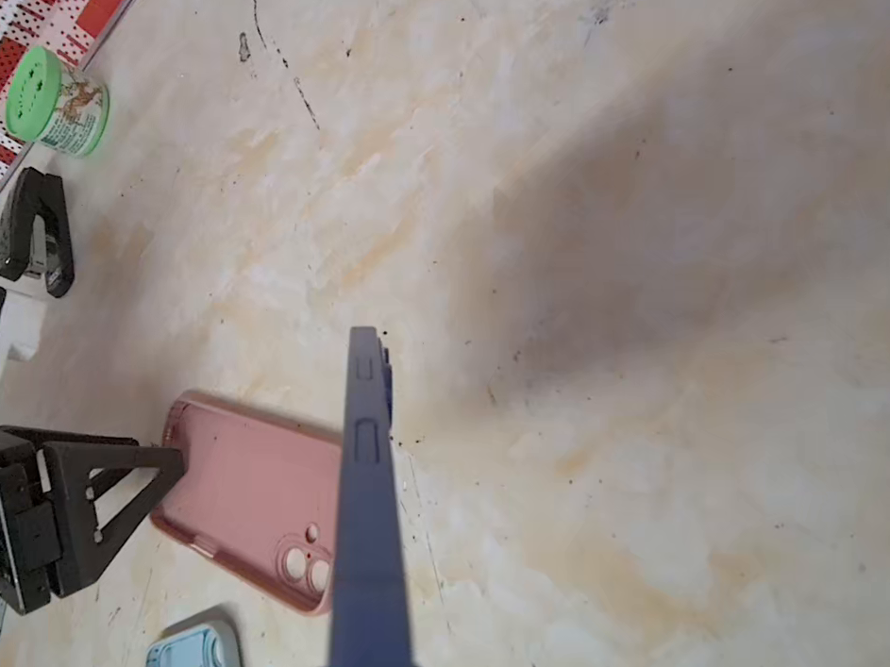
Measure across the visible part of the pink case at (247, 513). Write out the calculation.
Physical size ≈ 8.0 cm
Edge pixels: (230, 571), (277, 418)
Size in pixels = √((277 − 230)² + (571 − 418)²) = 160 px
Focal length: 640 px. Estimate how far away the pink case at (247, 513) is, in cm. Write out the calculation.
Distance from the camera = focal length × physical size ÷ size in pixels = 640 × 8.0 ÷ 160 = 32.0 cm
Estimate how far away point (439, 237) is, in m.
0.28
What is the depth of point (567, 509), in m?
0.23
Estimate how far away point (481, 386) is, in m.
0.26
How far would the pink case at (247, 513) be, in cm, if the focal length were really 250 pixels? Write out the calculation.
Distance from the camera = focal length × physical size ÷ size in pixels = 250 × 8.0 ÷ 160 = 12.5 cm
